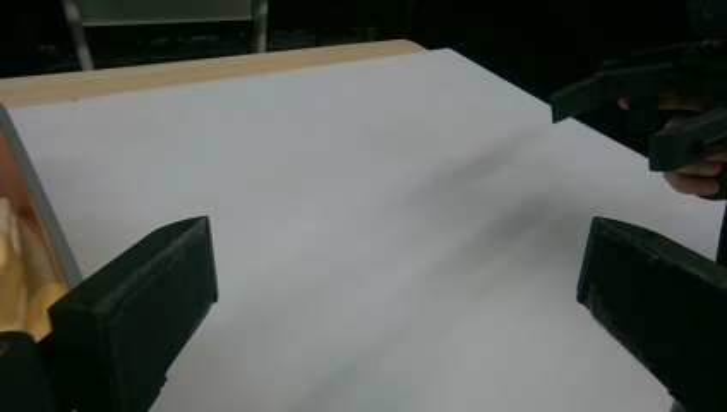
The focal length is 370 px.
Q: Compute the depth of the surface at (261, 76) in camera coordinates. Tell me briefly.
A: Somewhere near 46.3 cm.
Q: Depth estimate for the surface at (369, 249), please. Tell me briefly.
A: Looks like 29.5 cm.
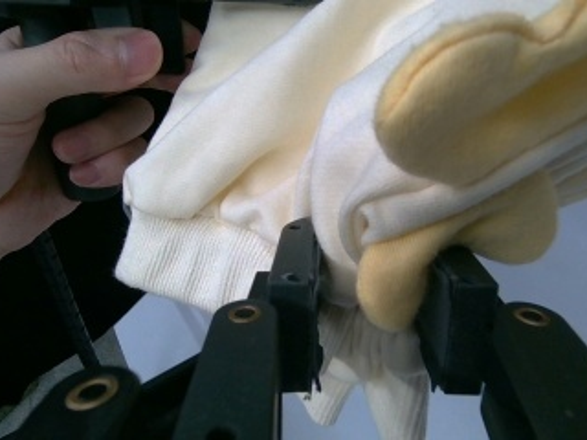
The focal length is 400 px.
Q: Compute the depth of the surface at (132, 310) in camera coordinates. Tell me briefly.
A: Somewhere near 45.2 cm.
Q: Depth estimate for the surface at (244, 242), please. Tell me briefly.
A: Looks like 14.2 cm.
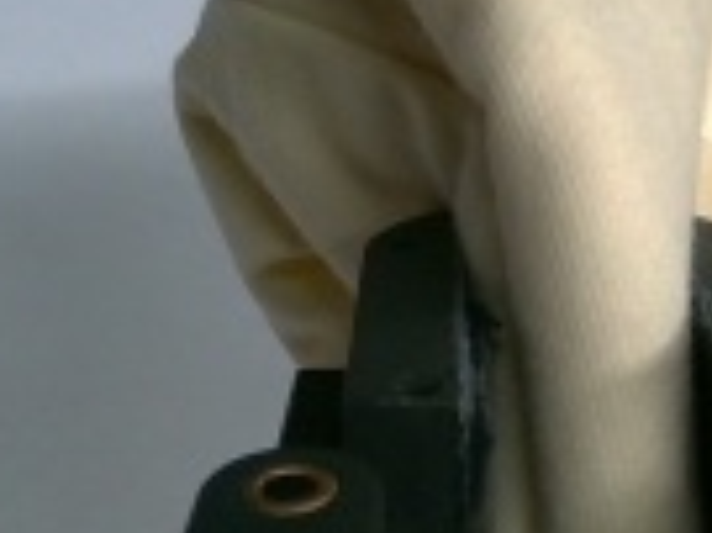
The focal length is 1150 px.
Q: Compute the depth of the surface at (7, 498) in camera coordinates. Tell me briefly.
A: Somewhere near 23.7 cm.
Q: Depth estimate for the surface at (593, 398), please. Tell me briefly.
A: Looks like 8.3 cm.
